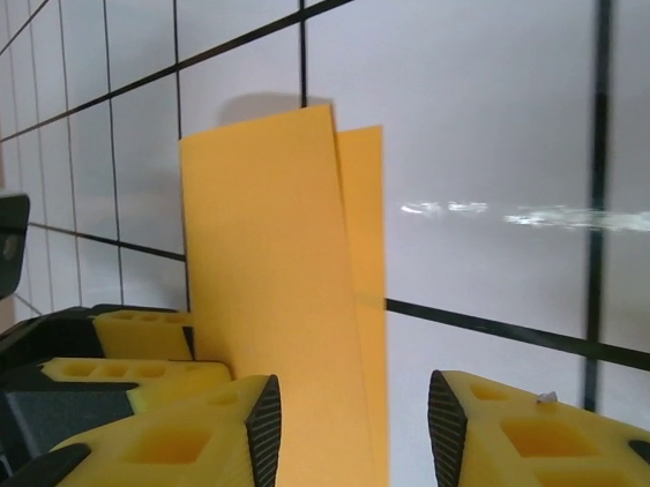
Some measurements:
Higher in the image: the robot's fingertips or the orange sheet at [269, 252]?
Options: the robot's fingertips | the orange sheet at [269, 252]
the orange sheet at [269, 252]
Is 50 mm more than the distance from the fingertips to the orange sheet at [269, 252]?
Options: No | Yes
No
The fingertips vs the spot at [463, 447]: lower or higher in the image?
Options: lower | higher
higher
